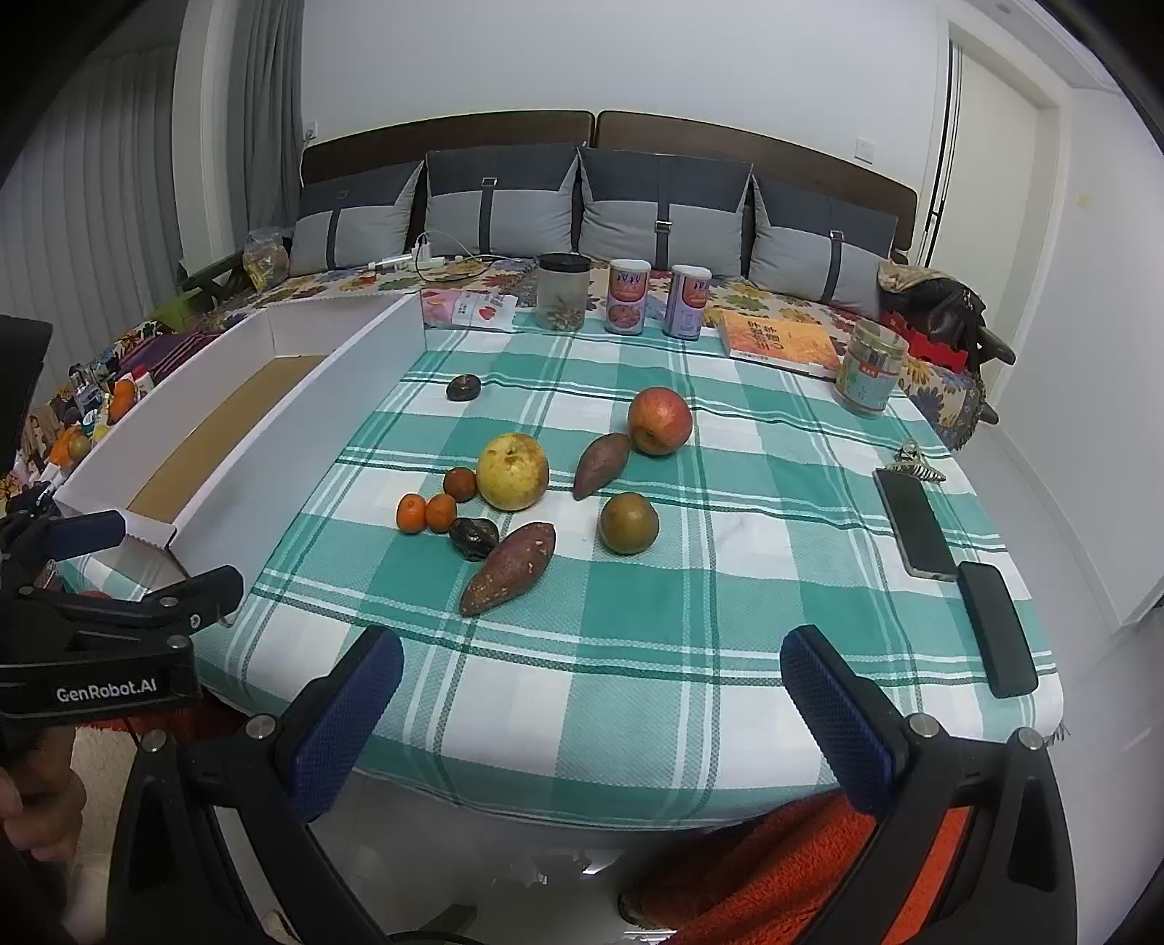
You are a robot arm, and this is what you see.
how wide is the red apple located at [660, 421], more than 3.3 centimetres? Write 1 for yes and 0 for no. 1
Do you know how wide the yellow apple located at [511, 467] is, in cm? Something like 6.1 centimetres.
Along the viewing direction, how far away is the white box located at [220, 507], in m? It's 0.258 metres away.
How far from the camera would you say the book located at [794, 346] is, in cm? 66.8 centimetres from the camera.
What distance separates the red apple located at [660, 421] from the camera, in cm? 42.2 centimetres from the camera.
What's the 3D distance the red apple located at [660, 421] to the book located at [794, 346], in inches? Looks like 16.3 inches.
